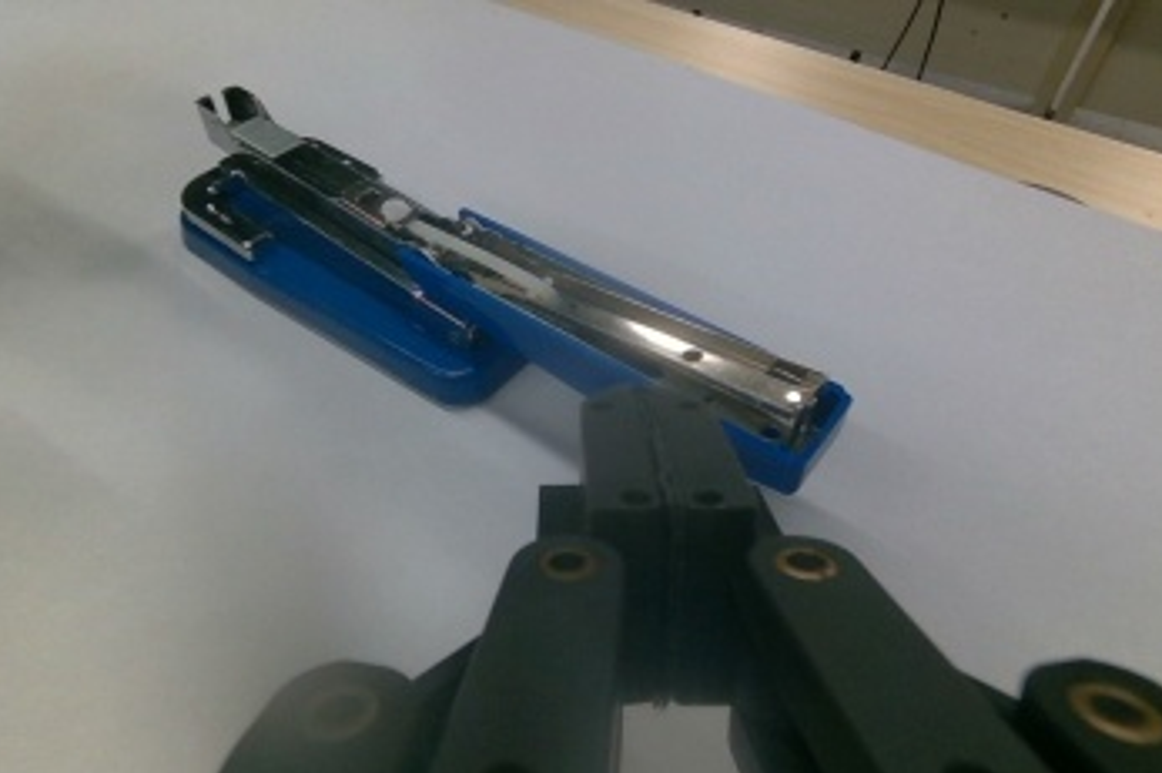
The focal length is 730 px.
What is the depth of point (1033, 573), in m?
0.160
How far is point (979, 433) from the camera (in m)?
0.186
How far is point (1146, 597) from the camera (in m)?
0.156
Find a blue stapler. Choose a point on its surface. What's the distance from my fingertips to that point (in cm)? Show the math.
Where the fingertips would meet: at (632, 442), depth ≈ 11.2 cm
Blue stapler: at (443, 296), depth ≈ 18.6 cm
Ahead = object depth - fingertip depth = 18.6 - 11.2 = 7.4 cm
Right of the fingertips ≈ -4.2 cm
Down from the fingertips ≈ -3.3 cm
Straight-line distance = sqrt(ahead^2 + right^2 + down^2) = sqrt(7.4^2 + (-4.2)^2 + (-3.3)^2) = 9.1 cm
